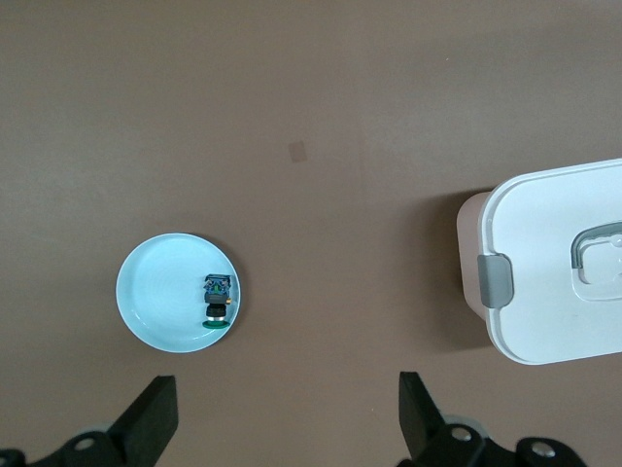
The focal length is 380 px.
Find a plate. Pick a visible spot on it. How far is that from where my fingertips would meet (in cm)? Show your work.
Where the fingertips would meet: pixel (290, 380), depth: about 16.4 cm
Plate: pixel (160, 281), depth: about 58.1 cm
Forward = object depth - fingertip depth = 58.1 - 16.4 = 41.7 cm
Right of the fingertips: about -22.7 cm
Down from the fingertips: about 0.6 cm
Straight-line distance = sqrt(forward^2 + right^2 + down^2) = sqrt(41.7^2 + (-22.7)^2 + 0.6^2) = 47.5 cm
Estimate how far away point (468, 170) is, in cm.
58.6
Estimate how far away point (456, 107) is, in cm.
57.5
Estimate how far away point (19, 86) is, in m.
0.544
